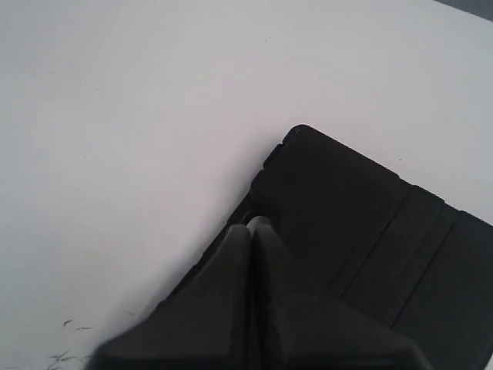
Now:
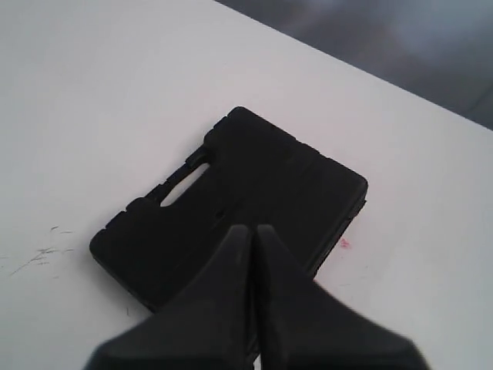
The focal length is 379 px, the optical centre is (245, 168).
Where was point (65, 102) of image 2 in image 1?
[60, 124]
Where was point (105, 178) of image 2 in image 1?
[124, 240]
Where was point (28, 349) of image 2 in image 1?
out of view
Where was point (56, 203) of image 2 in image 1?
[65, 284]
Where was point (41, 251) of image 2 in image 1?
[56, 358]
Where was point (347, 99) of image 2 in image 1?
[467, 75]
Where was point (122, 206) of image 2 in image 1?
[149, 283]
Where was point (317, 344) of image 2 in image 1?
on the gripper
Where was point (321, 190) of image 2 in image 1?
[457, 276]
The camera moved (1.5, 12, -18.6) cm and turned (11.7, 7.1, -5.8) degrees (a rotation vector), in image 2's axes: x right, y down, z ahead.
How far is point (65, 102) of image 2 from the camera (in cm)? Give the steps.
Match in image 1: (60, 124)
Lens distortion: small
With the camera's turn undone = (60, 124) rotated by (-11.7, -7.1, 5.8) degrees = (2, 179)
Parallax in y = 179 - 102 = 77 px
Pixels from centre = 179 - 168 = 11 px
Depth = (focal length × move down - pixels from centre × move ahead) / parallax = (379 × 12 - 11 × (-18.6)) / 77 = (4548 - (-204.6)) / 77 = 4752.6 / 77 = 61.7 cm
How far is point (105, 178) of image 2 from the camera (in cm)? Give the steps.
Match in image 1: (124, 240)
Lens distortion: small
With the camera's turn undone = (124, 240) rotated by (-11.7, -7.1, 5.8) degrees = (49, 314)
Parallax in y = 314 - 178 = 136 px
Pixels from centre = 314 - 168 = 146 px
Depth = (focal length × move down - pixels from centre × move ahead) / parallax = (379 × 12 - 146 × (-18.6)) / 136 = (4548 - (-2715.6)) / 136 = 7263.6 / 136 = 53.4 cm
